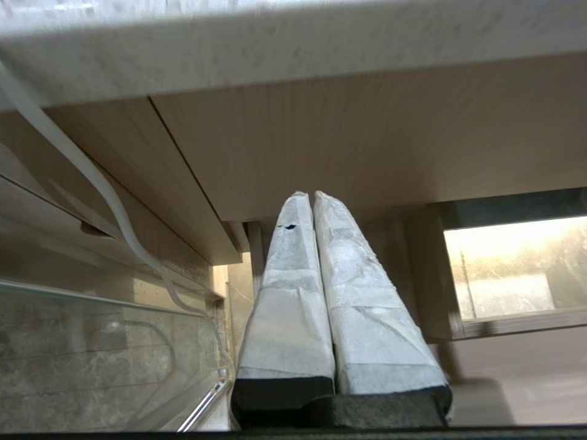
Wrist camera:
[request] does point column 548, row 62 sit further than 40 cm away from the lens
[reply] no
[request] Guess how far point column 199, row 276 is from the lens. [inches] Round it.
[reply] about 22 in
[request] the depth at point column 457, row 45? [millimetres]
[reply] about 160 mm
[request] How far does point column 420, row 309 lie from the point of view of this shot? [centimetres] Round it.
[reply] about 65 cm
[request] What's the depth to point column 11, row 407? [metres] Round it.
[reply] about 0.76 m
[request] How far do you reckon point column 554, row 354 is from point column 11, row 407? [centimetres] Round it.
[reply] about 99 cm
